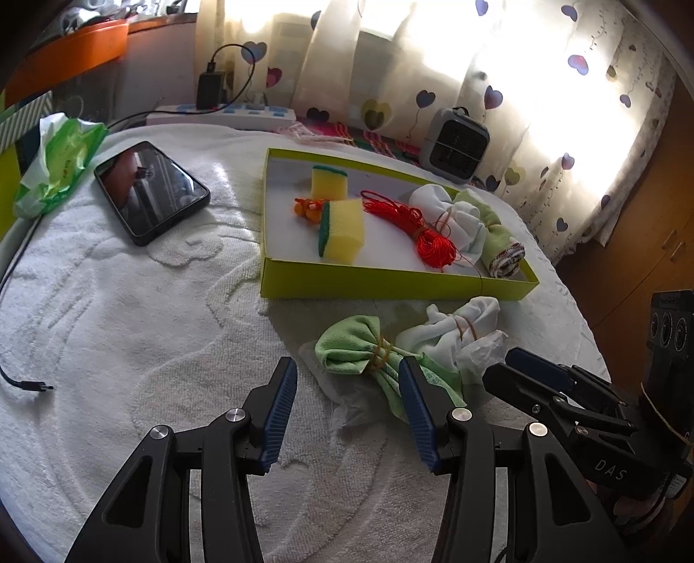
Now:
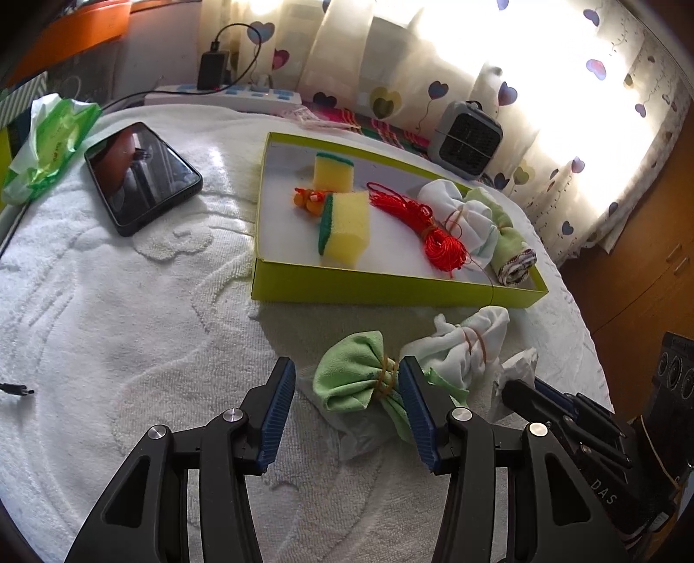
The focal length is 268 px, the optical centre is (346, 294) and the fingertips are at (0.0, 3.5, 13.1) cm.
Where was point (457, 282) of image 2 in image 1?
[447, 274]
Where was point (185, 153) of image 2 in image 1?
[192, 170]
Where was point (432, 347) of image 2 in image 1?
[424, 334]
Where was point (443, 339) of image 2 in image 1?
[435, 327]
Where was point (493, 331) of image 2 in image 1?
[484, 319]
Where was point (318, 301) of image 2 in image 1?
[320, 296]
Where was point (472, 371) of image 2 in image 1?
[463, 355]
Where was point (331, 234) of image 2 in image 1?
[330, 237]
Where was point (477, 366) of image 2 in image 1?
[468, 350]
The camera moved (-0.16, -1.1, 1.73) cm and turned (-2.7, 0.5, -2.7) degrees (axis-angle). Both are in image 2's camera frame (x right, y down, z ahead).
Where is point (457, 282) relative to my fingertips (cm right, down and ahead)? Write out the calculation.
In image 1: (447, 274)
Lens distortion: small
Without the rotation = (447, 274) rotated by (2.7, -0.5, 2.7) degrees = (446, 266)
Parallax in y = 266 - 282 = -16 px
Pixels from centre = 266 - 294 = -28 px
Depth = (focal length * move down - pixels from centre * move ahead) / parallax = (268 * (-1.1) - (-28) * 1.73) / (-16) = (-294.8 - (-48.44)) / (-16) = -246.36 / (-16) = 15.4 cm
Right of the camera ≈ 6.8 cm
Down from the camera ≈ -0.8 cm
Offset = (right, down, depth) - fingertips = (6.8, -0.8, 15.4) - (0.0, 3.5, 13.1) = (6.8, -4.3, 2.3) cm
Is that point where the fingertips would close? no
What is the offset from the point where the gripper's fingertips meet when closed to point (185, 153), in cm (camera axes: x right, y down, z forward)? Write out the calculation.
In image 1: (192, 170)
Lens distortion: too large to triangulate
Depth ≈ 18.5 cm
Right of the camera ≈ -14.5 cm
Down from the camera ≈ -12.8 cm
Offset = (right, down, depth) - fingertips = (-14.5, -12.8, 18.5) - (0.0, 3.5, 13.1) = (-14.5, -16.3, 5.4) cm
Is that point where the fingertips would close? no
